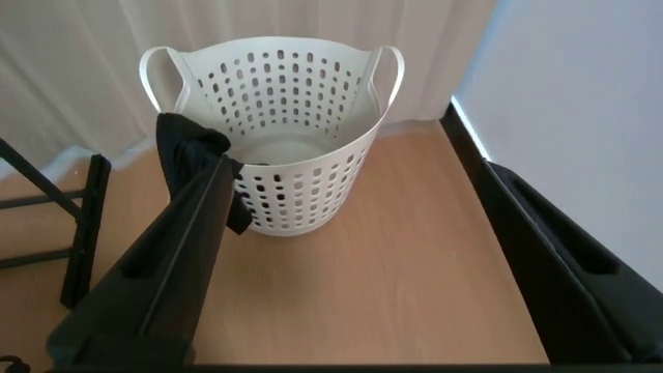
Question: How far is the surface at (480, 355) from me, looking through this camera? Roughly is fine.
Answer: about 68 cm

Question: How far is the surface at (577, 54) from me, looking through this camera? Roughly is fine.
Answer: about 59 cm

Question: How far is the surface at (361, 200) from me, looking through this camera? Roughly is fine.
Answer: about 88 cm

